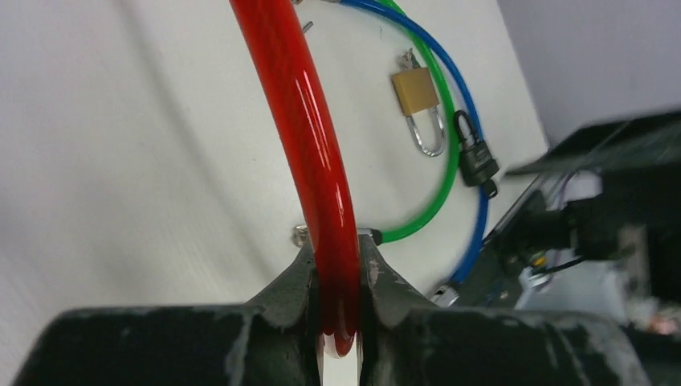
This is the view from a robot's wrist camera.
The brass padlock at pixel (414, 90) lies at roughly 42.4 cm from the camera.
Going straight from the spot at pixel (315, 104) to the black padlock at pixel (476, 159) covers 42.9 cm.
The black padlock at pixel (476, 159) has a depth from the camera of 46.4 cm.
